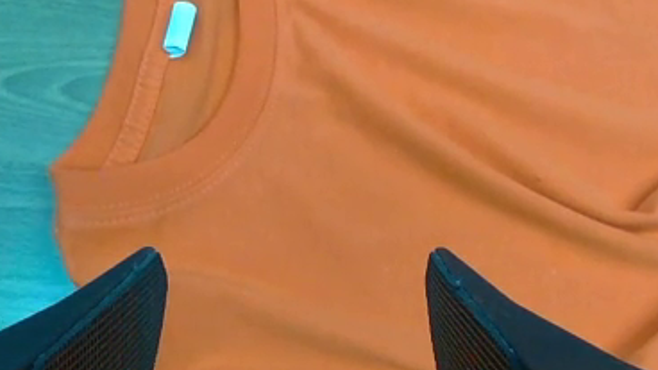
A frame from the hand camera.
Query: Where does the orange t-shirt at <553, 42> sit laterally compared with the fingertips? Give it in centimetres.
Result: 13 right
Query: the depth at the orange t-shirt at <553, 42>? Give it in centimetres. Leave out the unit.
Result: 37
